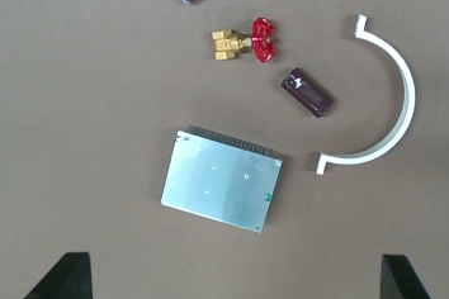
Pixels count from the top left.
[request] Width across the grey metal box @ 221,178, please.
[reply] 5.1 inches
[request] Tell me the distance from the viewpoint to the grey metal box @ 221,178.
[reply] 23.4 inches
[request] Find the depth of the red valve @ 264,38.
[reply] 22.0 inches
